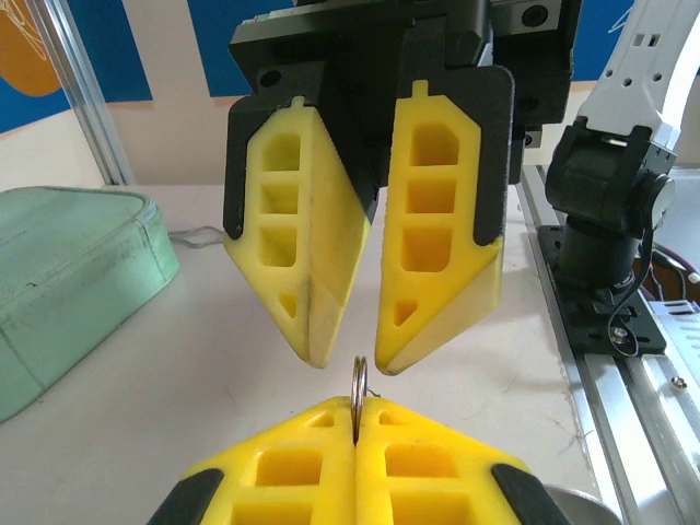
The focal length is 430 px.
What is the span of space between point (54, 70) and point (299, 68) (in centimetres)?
80.6

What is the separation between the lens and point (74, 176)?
0.76 meters

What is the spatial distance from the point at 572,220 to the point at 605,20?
1.167 feet

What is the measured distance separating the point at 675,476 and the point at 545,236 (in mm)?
278

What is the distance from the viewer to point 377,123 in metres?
0.14

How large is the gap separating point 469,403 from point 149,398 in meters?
0.25

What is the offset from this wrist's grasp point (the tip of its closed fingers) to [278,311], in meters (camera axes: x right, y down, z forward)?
(-0.019, -0.023, 0.012)

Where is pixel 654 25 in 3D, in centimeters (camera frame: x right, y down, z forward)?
(21.6, -16.8, 30.3)

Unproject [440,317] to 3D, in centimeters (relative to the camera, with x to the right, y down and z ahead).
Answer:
(2.0, 1.2, 9.4)

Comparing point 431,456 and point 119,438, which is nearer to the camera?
point 431,456

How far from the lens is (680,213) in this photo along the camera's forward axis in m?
0.52

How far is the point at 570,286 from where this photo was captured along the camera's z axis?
1.319 ft

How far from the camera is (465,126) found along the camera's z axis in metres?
0.09

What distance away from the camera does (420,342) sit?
97 millimetres

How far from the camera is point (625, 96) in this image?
317 mm

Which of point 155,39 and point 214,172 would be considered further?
point 214,172

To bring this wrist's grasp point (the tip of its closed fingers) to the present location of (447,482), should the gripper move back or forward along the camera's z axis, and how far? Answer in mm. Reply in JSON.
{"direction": "back", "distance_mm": 33}

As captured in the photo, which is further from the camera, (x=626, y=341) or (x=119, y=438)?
(x=626, y=341)

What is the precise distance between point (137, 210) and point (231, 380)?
214mm

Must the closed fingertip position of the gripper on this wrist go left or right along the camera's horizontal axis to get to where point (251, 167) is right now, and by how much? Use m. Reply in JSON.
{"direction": "left", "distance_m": 0.028}

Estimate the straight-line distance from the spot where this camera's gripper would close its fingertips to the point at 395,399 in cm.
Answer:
24.3

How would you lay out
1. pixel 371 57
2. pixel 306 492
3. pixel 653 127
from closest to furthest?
1. pixel 306 492
2. pixel 371 57
3. pixel 653 127

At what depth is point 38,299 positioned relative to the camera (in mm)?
343

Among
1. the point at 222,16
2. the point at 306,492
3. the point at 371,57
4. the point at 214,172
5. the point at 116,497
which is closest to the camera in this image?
the point at 306,492

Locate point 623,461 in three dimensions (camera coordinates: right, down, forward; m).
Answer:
(0.173, 0.126, 0.270)

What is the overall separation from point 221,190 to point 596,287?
54.8 cm

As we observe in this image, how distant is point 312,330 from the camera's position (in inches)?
4.19
